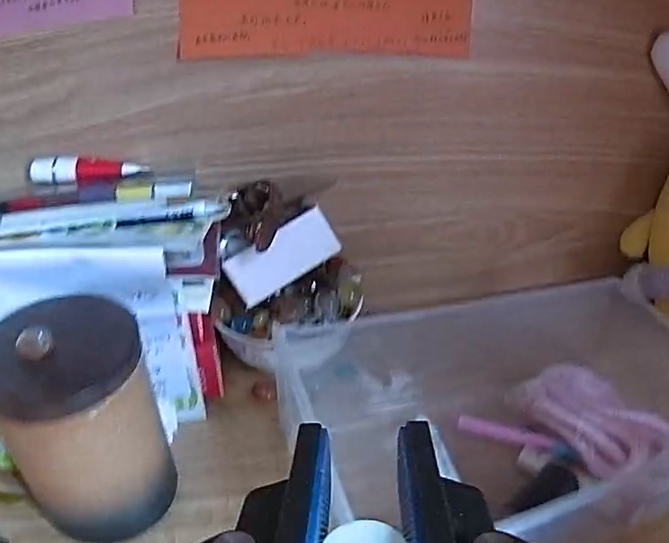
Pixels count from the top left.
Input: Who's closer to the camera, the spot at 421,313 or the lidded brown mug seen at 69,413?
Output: lidded brown mug seen at 69,413
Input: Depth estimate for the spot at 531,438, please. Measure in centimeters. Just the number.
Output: 31.8
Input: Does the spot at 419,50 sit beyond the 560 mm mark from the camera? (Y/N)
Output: N
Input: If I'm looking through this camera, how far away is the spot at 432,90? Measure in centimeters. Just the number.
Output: 40.0
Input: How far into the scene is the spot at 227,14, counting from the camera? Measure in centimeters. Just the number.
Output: 34.3
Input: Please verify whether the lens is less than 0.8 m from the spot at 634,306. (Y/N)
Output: Y
